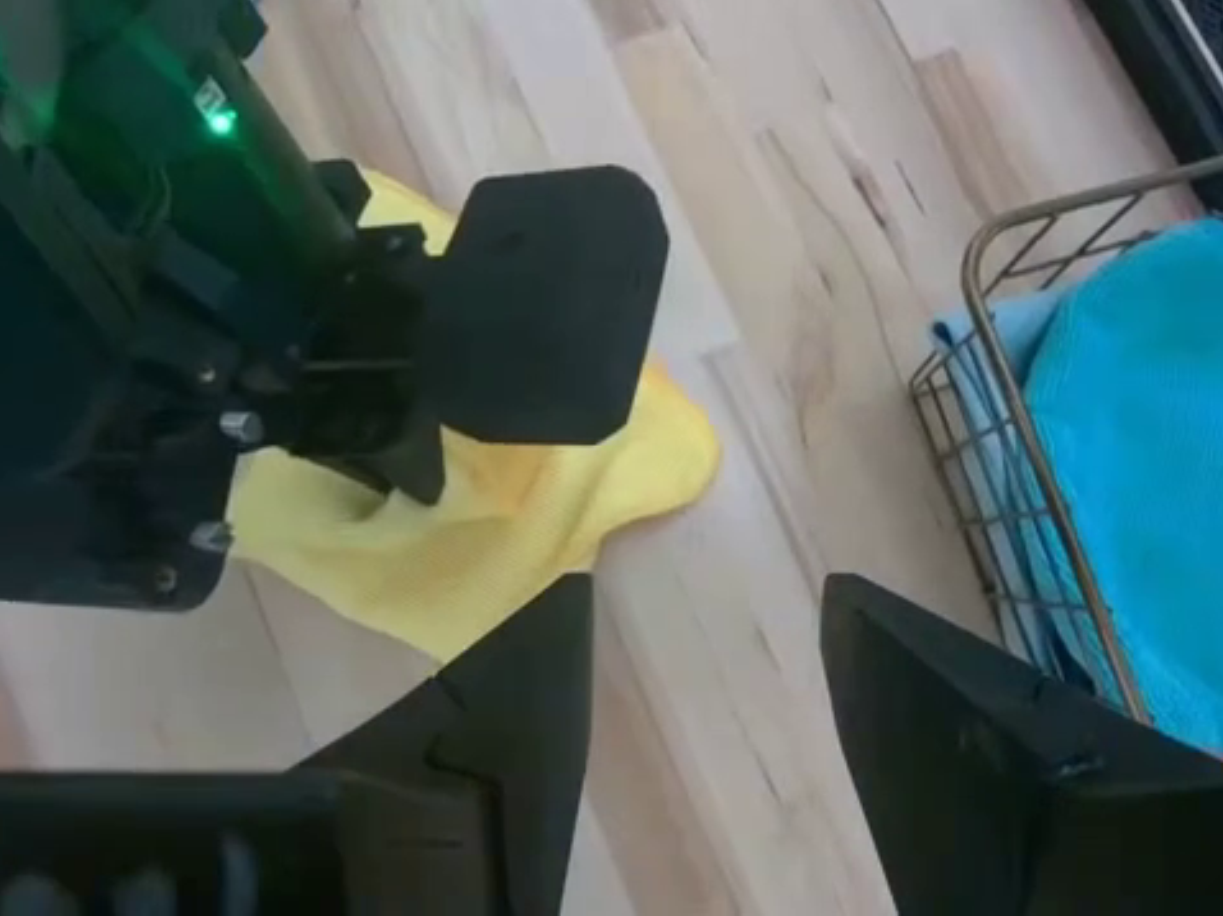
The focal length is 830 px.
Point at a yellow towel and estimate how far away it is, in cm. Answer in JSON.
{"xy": [418, 569], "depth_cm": 31.5}
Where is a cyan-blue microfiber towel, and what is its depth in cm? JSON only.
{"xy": [1198, 351], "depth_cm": 28.3}
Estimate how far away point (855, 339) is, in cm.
35.5
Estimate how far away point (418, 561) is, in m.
0.315
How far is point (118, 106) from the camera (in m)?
0.134
